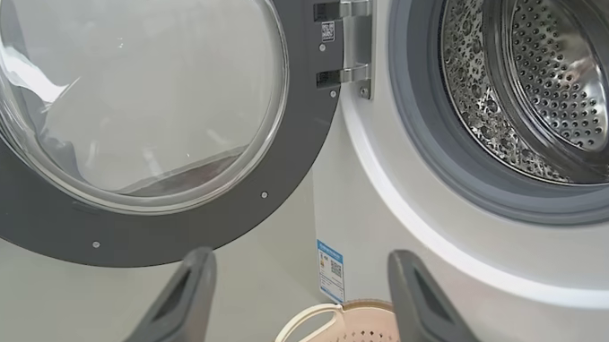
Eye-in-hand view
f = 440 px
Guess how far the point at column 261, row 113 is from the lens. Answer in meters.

Roughly 0.491m.

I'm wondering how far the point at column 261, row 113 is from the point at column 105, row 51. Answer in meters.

Roughly 0.163m.

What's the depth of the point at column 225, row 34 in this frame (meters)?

Roughly 0.442m.

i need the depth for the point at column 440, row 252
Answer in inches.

Roughly 20.0in.

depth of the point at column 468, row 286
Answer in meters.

Roughly 0.490m.

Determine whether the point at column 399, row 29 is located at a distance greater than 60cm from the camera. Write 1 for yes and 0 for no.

0

